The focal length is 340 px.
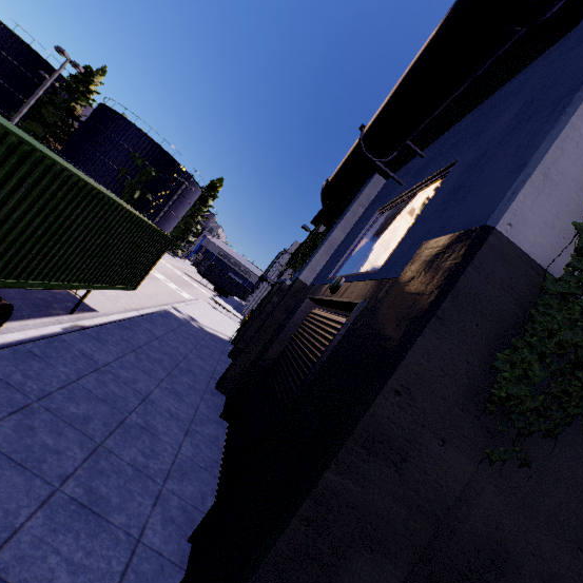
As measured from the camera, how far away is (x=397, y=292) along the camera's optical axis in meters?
3.07

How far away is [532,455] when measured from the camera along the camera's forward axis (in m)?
3.01

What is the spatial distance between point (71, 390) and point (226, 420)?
467 cm

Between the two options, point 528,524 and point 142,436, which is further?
point 142,436

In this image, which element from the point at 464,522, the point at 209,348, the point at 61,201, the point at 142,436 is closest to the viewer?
the point at 464,522

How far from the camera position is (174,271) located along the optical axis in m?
42.5

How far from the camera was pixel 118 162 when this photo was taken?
45.1 metres

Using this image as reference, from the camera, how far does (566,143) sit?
8.17 feet

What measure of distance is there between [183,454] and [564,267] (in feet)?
23.5

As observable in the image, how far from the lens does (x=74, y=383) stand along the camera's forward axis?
21.9ft

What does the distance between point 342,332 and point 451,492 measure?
307cm

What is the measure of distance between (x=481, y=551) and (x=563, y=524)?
32.2 inches

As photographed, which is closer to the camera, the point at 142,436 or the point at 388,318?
the point at 388,318

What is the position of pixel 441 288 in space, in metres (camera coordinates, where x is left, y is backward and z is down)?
(-1.08, -2.42, -0.03)

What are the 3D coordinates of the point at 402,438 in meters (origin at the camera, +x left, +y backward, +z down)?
(-0.76, -2.34, 1.01)

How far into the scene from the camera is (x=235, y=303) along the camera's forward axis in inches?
2485

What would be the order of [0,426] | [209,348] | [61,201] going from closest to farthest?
[0,426], [61,201], [209,348]

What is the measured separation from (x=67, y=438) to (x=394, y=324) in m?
5.42

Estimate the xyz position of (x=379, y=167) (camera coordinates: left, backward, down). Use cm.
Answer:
(-239, -915, -341)

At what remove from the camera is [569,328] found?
7.42ft

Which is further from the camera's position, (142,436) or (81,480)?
(142,436)

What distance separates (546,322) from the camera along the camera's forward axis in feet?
7.43

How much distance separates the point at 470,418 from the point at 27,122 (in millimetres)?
59907
